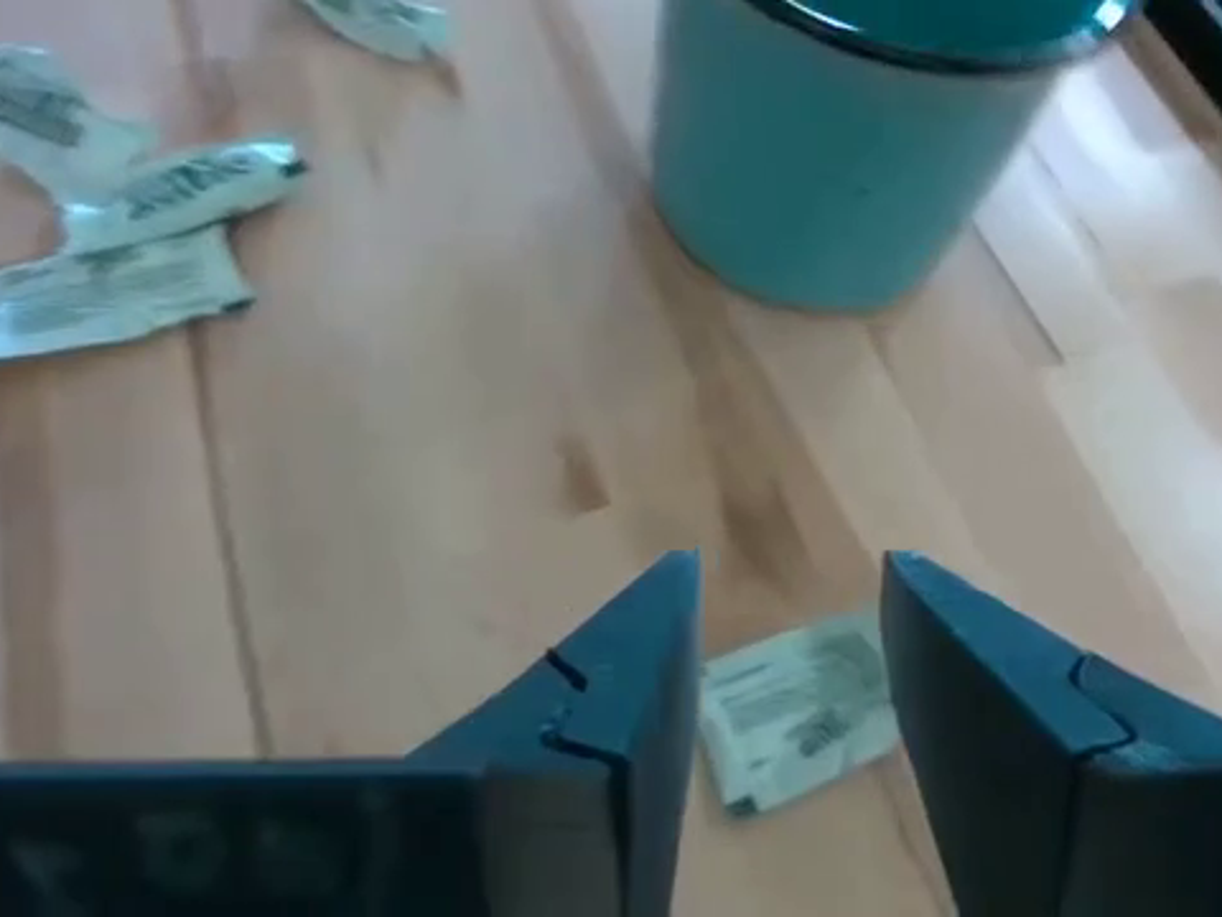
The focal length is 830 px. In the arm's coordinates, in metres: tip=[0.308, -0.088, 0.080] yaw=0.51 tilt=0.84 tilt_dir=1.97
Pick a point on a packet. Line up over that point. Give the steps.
Packet: at (70, 301)
Going straight down, the gripper lands at: (729, 717)
Offset right in the picture ≈ -0.164 m
Offset up in the picture ≈ 0.093 m
Picture right, in the arm's axes = (cos(yaw), sin(yaw)) = (cos(0.51), sin(0.51)) = (0.873, 0.488)
Picture up, in the arm's axes = (-sin(yaw), cos(yaw)) = (-0.488, 0.873)
Move = offset right · picture right + offset up · picture up = -0.164 · (0.873, 0.488) + 0.093 · (-0.488, 0.873) = (-0.189, 0.001) m
Goal = tip + move = (0.308, -0.088) + (-0.189, 0.001) = (0.119, -0.087) m
Length of the move = √((-0.189)² + 0.001²) = 0.189 m
Lined up before the move (within 0.02 m)? 0.189 ≥ 0.02, so no
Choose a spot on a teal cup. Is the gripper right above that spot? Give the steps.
Teal cup: at (846, 105)
Going straight down, the gripper lands at: (729, 717)
Offset right in the picture ≈ 0.016 m
Offset up in the picture ≈ 0.108 m
Picture right, in the arm's axes = (cos(yaw), sin(yaw)) = (cos(0.51), sin(0.51)) = (0.873, 0.488)
Picture up, in the arm's axes = (-sin(yaw), cos(yaw)) = (-0.488, 0.873)
Move = offset right · picture right + offset up · picture up = 0.016 · (0.873, 0.488) + 0.108 · (-0.488, 0.873) = (-0.039, 0.102) m
Goal = tip + move = (0.308, -0.088) + (-0.039, 0.102) = (0.269, 0.014) m
Length of the move = √((-0.039)² + 0.102²) = 0.109 m
Lined up (within 0.02 m)? 0.109 ≥ 0.02, so no
